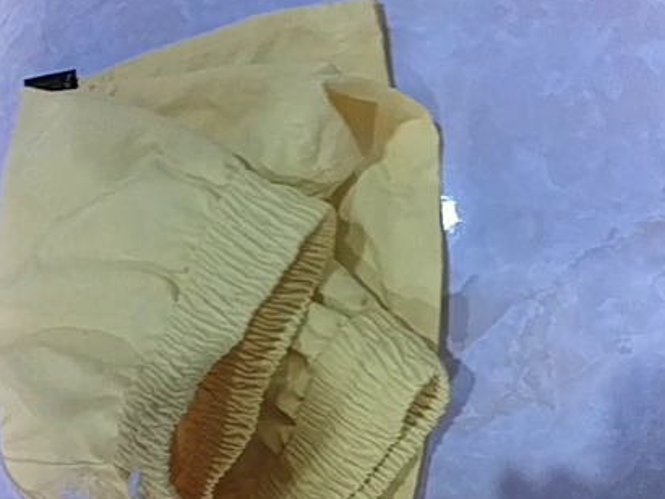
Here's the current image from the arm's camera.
**Question:** Okay, the spot at (292, 297) versus the spot at (297, 0): which one's closer to the camera?
**Answer:** The spot at (292, 297).

**Question:** What's the range from the camera to the spot at (106, 235)?
**Answer:** ~27.5 centimeters.

**Question:** What's the distance to the spot at (613, 294) from the camera position?
**Answer:** ~23.4 centimeters.

